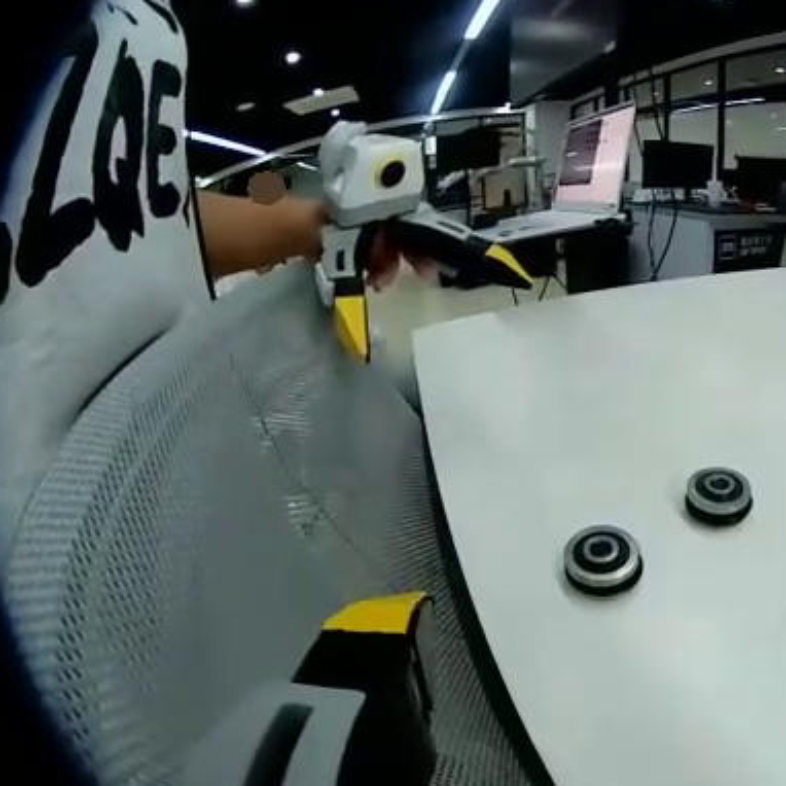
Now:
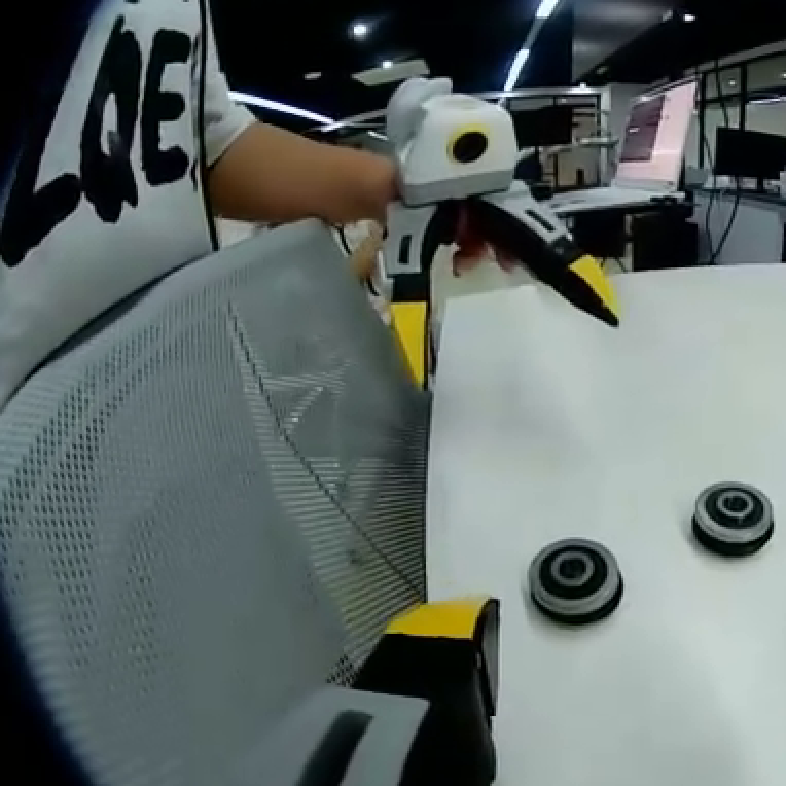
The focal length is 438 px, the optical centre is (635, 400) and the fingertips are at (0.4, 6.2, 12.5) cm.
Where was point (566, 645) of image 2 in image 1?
[599, 614]
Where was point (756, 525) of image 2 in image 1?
[738, 499]
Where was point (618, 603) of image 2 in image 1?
[640, 575]
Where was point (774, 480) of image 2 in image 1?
[746, 464]
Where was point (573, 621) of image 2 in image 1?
[603, 592]
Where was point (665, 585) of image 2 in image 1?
[670, 555]
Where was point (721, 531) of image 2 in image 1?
[711, 506]
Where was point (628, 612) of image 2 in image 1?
[647, 581]
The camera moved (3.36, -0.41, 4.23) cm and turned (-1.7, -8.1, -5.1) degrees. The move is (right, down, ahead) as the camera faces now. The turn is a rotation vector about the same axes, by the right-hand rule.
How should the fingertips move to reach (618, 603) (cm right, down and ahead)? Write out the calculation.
Same point in image 1: (640, 575)
Lens distortion: large, but it mostly cancels out here
Without the rotation = (640, 575) rotated by (1.7, 8.1, 5.1) degrees = (687, 564)
Parallax in x = 687 - 618 = 69 px
Pixels from centre = 687 - 635 = 52 px
Depth = (focal length * move right - pixels from centre * move ahead) / parallax = (438 * 3.36 - 52 * 4.23) / 69 = (1471.68 - 219.96) / 69 = 1251.72 / 69 = 18.1 cm
Right of the camera: about -0.8 cm
Down from the camera: about 9.1 cm
From the fingertips = (right, down, depth) - fingertips = (-0.8, 9.1, 18.1) - (0.4, 6.2, 12.5) = (-1.2, 2.9, 5.6) cm
Would the fingertips close on that exact spot? no
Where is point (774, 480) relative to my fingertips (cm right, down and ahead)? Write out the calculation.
Same point in image 1: (746, 464)
Lens distortion: too large to triangulate
Depth by eye: about 26.3 cm
Right of the camera: about 8.7 cm
Down from the camera: about 5.0 cm
From the fingertips = (right, down, depth) - fingertips = (8.7, 5.0, 26.3) - (0.4, 6.2, 12.5) = (8.3, -1.2, 13.8) cm
Would the fingertips close on that exact spot? no
